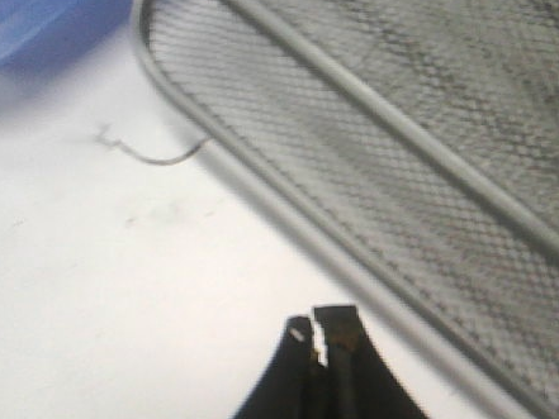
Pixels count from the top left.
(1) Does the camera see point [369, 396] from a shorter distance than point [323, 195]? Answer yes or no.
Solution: Yes.
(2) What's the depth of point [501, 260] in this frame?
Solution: 22.3cm.
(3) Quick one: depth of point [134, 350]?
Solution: 21.6cm.
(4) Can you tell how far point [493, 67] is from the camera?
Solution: 24.8cm.
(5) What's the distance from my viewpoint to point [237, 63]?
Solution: 25.2cm.
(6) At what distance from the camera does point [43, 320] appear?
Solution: 22.0cm.
